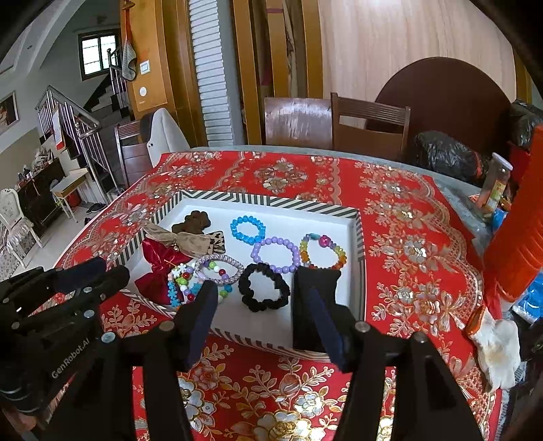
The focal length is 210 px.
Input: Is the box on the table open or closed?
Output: The box is open, with its contents in plain view.
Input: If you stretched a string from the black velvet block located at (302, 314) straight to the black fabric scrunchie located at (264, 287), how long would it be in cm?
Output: My estimate is 6.8 centimetres.
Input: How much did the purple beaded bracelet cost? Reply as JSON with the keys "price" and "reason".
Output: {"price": null, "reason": "The photo shows no price for the bracelet, so its cost can't be told."}
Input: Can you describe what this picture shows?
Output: A black robotic gripper reaches over a table with a red patterned tablecloth, where an open white box with a striped rim holds scrunchies, colourful beaded bracelets and a black item, with wooden chairs and a staircase in the background.
